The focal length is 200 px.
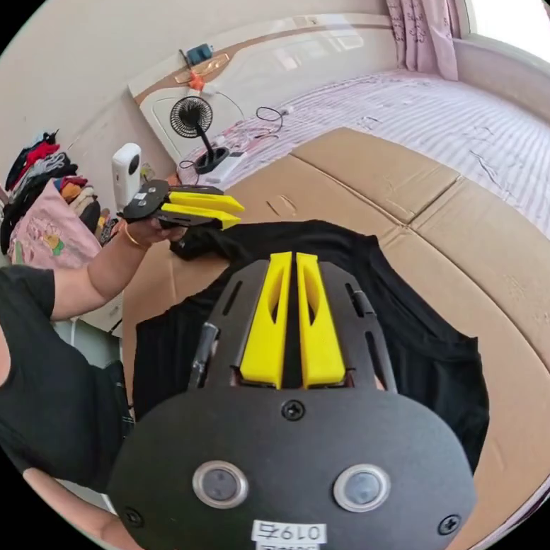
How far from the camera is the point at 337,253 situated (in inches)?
14.45

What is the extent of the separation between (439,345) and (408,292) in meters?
0.101

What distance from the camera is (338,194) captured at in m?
0.459

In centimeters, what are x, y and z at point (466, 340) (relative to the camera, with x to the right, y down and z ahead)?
(28.3, 10.8, 20.3)

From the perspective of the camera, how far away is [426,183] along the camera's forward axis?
0.367 metres

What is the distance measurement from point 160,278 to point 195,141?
937 millimetres

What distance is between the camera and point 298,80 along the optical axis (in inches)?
35.84

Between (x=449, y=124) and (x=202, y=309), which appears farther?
(x=449, y=124)

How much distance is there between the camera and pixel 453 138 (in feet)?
1.424

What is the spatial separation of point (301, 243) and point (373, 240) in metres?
0.147

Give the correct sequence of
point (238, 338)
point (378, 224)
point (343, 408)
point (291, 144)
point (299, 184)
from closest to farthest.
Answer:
point (343, 408) < point (238, 338) < point (378, 224) < point (299, 184) < point (291, 144)

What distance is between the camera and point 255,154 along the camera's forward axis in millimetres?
758

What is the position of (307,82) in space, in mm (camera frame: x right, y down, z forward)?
(187, -1290, 935)

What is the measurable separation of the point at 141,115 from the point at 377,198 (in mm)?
1407

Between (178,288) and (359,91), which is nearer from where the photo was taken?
(178,288)

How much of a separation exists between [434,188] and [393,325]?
36.0 cm

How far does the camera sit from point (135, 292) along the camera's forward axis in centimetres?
58.4

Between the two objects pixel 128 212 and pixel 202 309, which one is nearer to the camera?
pixel 128 212

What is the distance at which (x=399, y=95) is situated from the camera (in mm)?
700

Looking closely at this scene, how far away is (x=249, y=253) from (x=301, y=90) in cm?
131.0

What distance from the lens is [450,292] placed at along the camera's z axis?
0.837 feet

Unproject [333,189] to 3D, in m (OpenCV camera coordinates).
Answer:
(0.150, -0.224, 0.475)

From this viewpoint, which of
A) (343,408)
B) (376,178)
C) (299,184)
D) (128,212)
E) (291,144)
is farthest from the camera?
(291,144)
